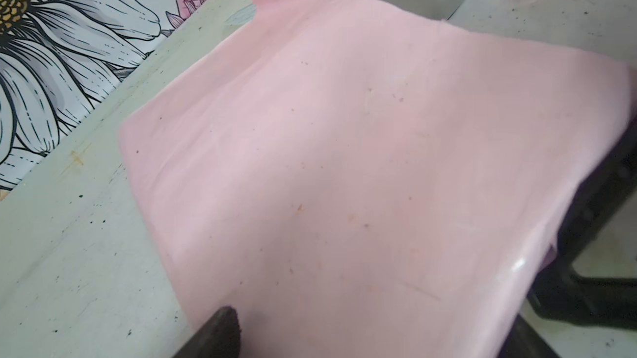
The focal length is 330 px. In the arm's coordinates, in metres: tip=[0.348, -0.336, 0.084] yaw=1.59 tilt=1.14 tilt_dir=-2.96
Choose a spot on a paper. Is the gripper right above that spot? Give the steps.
Paper: pixel (367, 160)
Spot straight below the gripper: (416, 357)
Error right in the picture ~ 0.003 m
Error up in the picture ~ 0.051 m
Picture right, in the arm's axes = (cos(yaw), sin(yaw)) = (cos(1.59), sin(1.59)) = (-0.019, 1.000)
Picture up, in the arm's axes = (-sin(yaw), cos(yaw)) = (-1.000, -0.019)
Move = error right * picture right + error up * picture up = 0.003 * (-0.019, 1.000) + 0.051 * (-1.000, -0.019) = (-0.051, 0.002) m
New position = tip + move = (0.348, -0.336) + (-0.051, 0.002) = (0.297, -0.334) m
Distance to move = sqrt((-0.051)**2 + 0.002**2) = 0.051 m
Lined up (within 0.02 m)? 0.051 >= 0.02, so no
